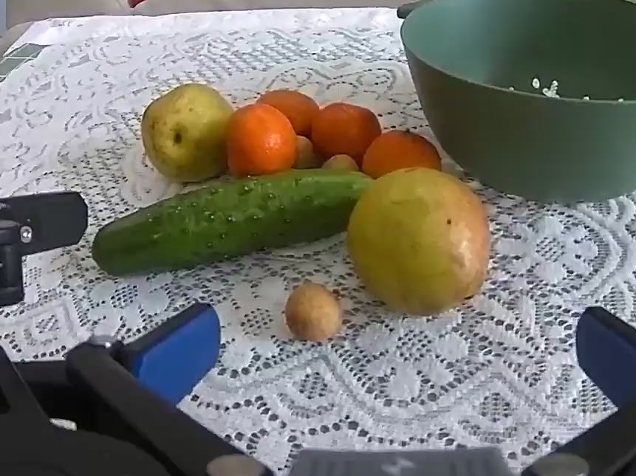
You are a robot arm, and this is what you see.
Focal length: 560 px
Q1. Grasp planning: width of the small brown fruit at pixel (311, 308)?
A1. About 24 mm, judging by the image.

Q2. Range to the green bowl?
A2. I'd say 378 mm.

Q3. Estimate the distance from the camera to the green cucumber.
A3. I'd say 268 mm.

